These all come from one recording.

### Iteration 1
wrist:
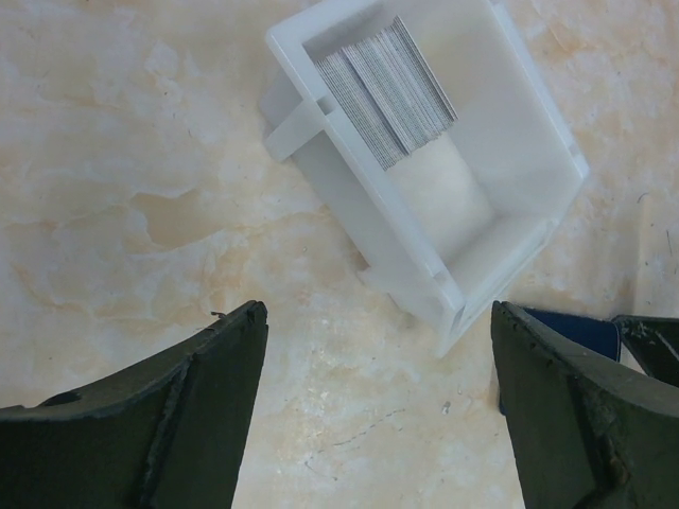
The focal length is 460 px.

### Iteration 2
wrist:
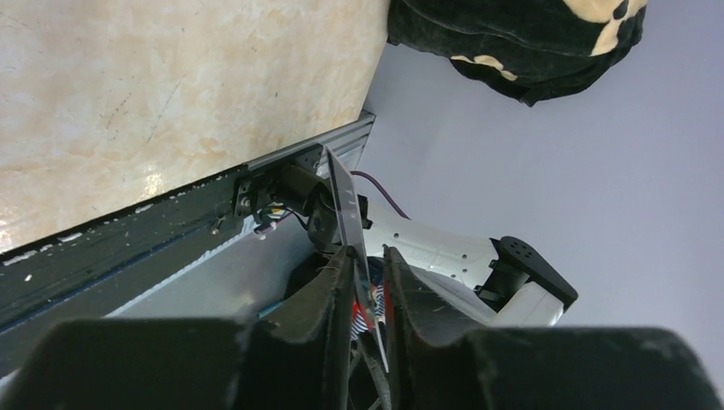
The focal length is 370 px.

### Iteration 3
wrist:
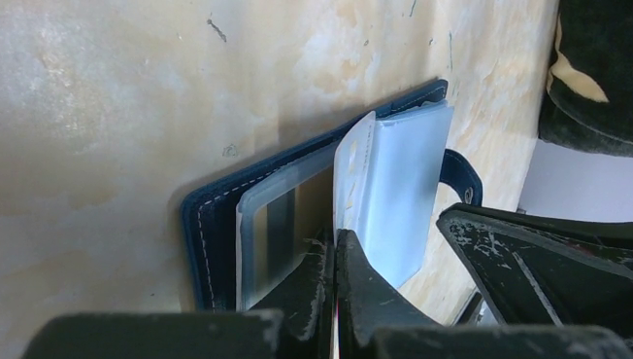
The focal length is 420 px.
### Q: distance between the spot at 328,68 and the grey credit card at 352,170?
approx. 4.3 cm

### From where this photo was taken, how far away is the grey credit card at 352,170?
approx. 16.3 cm

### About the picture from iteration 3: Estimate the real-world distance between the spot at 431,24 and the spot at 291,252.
approx. 12.0 cm

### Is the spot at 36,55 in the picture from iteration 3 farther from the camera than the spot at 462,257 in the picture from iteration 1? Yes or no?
no

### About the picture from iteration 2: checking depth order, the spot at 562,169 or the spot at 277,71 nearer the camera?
the spot at 277,71

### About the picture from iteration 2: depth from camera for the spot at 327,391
approx. 6.1 cm

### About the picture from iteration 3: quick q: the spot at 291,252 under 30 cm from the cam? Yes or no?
yes

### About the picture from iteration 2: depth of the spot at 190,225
approx. 42.0 cm

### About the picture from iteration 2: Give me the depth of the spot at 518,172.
approx. 70.5 cm

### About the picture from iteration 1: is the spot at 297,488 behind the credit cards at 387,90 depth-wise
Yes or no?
yes

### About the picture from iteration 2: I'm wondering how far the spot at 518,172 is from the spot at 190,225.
approx. 57.5 cm

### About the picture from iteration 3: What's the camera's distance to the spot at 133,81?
approx. 8.7 cm

